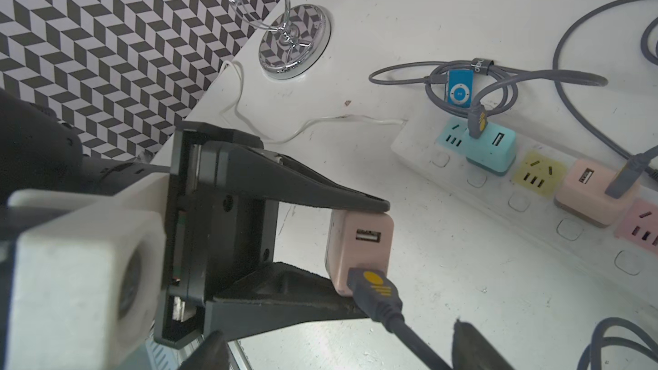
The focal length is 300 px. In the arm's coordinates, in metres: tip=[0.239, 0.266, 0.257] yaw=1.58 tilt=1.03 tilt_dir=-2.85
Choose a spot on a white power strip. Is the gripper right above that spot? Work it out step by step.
White power strip: pixel (441, 162)
Going straight down, the gripper lands at: (434, 347)
Offset right in the image ≈ 0.040 m
Offset up in the image ≈ 0.165 m
Image right, in the arm's axes = (cos(yaw), sin(yaw)) = (cos(1.58), sin(1.58)) = (-0.009, 1.000)
Image up, in the arm's axes = (-sin(yaw), cos(yaw)) = (-1.000, -0.009)
Move = offset right × image right + offset up × image up = 0.040 × (-0.009, 1.000) + 0.165 × (-1.000, -0.009) = (-0.165, 0.039) m
New position = tip + move = (0.239, 0.266) + (-0.165, 0.039) = (0.074, 0.305) m
Length of the move = √((-0.165)² + 0.039²) = 0.170 m
Lined up (within 0.02 m)? 0.170 ≥ 0.02, so no
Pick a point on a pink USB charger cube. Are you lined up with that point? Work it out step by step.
Pink USB charger cube: pixel (357, 248)
Going straight down, the gripper lands at: (434, 347)
Offset right in the image ≈ -0.004 m
Offset up in the image ≈ 0.037 m
Image right, in the arm's axes = (cos(yaw), sin(yaw)) = (cos(1.58), sin(1.58)) = (-0.009, 1.000)
Image up, in the arm's axes = (-sin(yaw), cos(yaw)) = (-1.000, -0.009)
Move = offset right × image right + offset up × image up = -0.004 × (-0.009, 1.000) + 0.037 × (-1.000, -0.009) = (-0.037, -0.004) m
New position = tip + move = (0.239, 0.266) + (-0.037, -0.004) = (0.202, 0.262) m
Length of the move = √((-0.037)² + (-0.004)²) = 0.037 m
Lined up (within 0.02 m)? 0.037 ≥ 0.02, so no
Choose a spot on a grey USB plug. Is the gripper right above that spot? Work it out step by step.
Grey USB plug: pixel (374, 294)
Going straight down, the gripper lands at: (434, 347)
Offset right in the image ≈ 0.006 m, ignoring height (the point only appears left of the landing spot because of the viewpoint)
Offset up in the image ≈ 0.017 m
Image right, in the arm's axes = (cos(yaw), sin(yaw)) = (cos(1.58), sin(1.58)) = (-0.009, 1.000)
Image up, in the arm's axes = (-sin(yaw), cos(yaw)) = (-1.000, -0.009)
Move = offset right × image right + offset up × image up = 0.006 × (-0.009, 1.000) + 0.017 × (-1.000, -0.009) = (-0.017, 0.006) m
New position = tip + move = (0.239, 0.266) + (-0.017, 0.006) = (0.222, 0.272) m
Length of the move = √((-0.017)² + 0.006²) = 0.018 m
Lined up (within 0.02 m)? 0.018 < 0.02, so yes
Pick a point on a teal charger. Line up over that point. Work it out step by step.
Teal charger: pixel (492, 151)
Going straight down, the gripper lands at: (434, 347)
Offset right in the image ≈ 0.084 m
Offset up in the image ≈ 0.153 m
Image right, in the arm's axes = (cos(yaw), sin(yaw)) = (cos(1.58), sin(1.58)) = (-0.009, 1.000)
Image up, in the arm's axes = (-sin(yaw), cos(yaw)) = (-1.000, -0.009)
Move = offset right × image right + offset up × image up = 0.084 × (-0.009, 1.000) + 0.153 × (-1.000, -0.009) = (-0.154, 0.083) m
New position = tip + move = (0.239, 0.266) + (-0.154, 0.083) = (0.085, 0.349) m
Length of the move = √((-0.154)² + 0.083²) = 0.175 m
Already lined up (within 0.02 m)? 0.175 ≥ 0.02, so no
